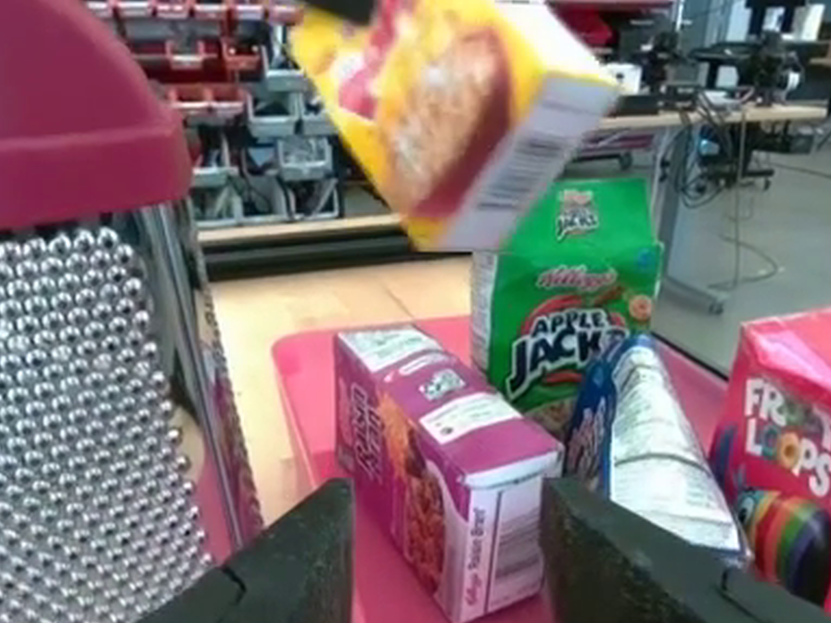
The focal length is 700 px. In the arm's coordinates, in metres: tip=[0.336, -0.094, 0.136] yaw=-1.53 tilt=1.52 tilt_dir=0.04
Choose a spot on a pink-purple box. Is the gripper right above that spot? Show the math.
Pink-purple box: pixel (437, 463)
Spot straight below the gripper: below the image
Gap right in the image ≈ 0.011 m
Gap up in the image ≈ 0.122 m
Image right, in the arm's axes = (cos(yaw), sin(yaw)) = (cos(-1.53), sin(-1.53)) = (0.041, -0.999)
Image up, in the arm's axes = (-sin(yaw), cos(yaw)) = (0.999, 0.041)
Move = gap right × image right + gap up × image up = 0.011 × (0.041, -0.999) + 0.122 × (0.999, 0.041) = (0.122, -0.006) m
Target = tip + move = (0.336, -0.094) + (0.122, -0.006) = (0.458, -0.100) m
Distance to move = √(0.122² + (-0.006)²) = 0.122 m
Lined up (within 0.02 m)? 0.122 ≥ 0.02, so no
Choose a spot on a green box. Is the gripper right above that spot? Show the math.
Green box: pixel (573, 265)
Spot straight below the gripper: below the image
Gap right in the image ≈ 0.074 m
Gap up in the image ≈ 0.200 m
Image right, in the arm's axes = (cos(yaw), sin(yaw)) = (cos(-1.53), sin(-1.53)) = (0.041, -0.999)
Image up, in the arm's axes = (-sin(yaw), cos(yaw)) = (0.999, 0.041)
Move = gap right × image right + gap up × image up = 0.074 × (0.041, -0.999) + 0.200 × (0.999, 0.041) = (0.203, -0.066) m
Target = tip + move = (0.336, -0.094) + (0.203, -0.066) = (0.539, -0.160) m
Distance to move = √(0.203² + (-0.066)²) = 0.213 m
Lined up (within 0.02 m)? 0.213 ≥ 0.02, so no
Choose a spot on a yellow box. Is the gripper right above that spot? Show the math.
Yellow box: pixel (454, 83)
Spot straight below the gripper: below the image
Gap right in the image ≈ 0.016 m
Gap up in the image ≈ 0.151 m
Image right, in the arm's axes = (cos(yaw), sin(yaw)) = (cos(-1.53), sin(-1.53)) = (0.041, -0.999)
Image up, in the arm's axes = (-sin(yaw), cos(yaw)) = (0.999, 0.041)
Move = gap right × image right + gap up × image up = 0.016 × (0.041, -0.999) + 0.151 × (0.999, 0.041) = (0.152, -0.010) m
Target = tip + move = (0.336, -0.094) + (0.152, -0.010) = (0.488, -0.104) m
Distance to move = √(0.152² + (-0.010)²) = 0.152 m
Lined up (within 0.02 m)? 0.152 ≥ 0.02, so no
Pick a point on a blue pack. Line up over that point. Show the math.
Blue pack: pixel (647, 446)
Spot straight below the gripper: below the image
Gap right in the image ≈ 0.079 m
Gap up in the image ≈ 0.110 m
Image right, in the arm's axes = (cos(yaw), sin(yaw)) = (cos(-1.53), sin(-1.53)) = (0.041, -0.999)
Image up, in the arm's axes = (-sin(yaw), cos(yaw)) = (0.999, 0.041)
Move = gap right × image right + gap up × image up = 0.079 × (0.041, -0.999) + 0.110 × (0.999, 0.041) = (0.113, -0.074) m
Target = tip + move = (0.336, -0.094) + (0.113, -0.074) = (0.449, -0.168) m
Distance to move = √(0.113² + (-0.074)²) = 0.135 m
Lined up to begin with (within 0.02 m)? 0.135 ≥ 0.02, so no
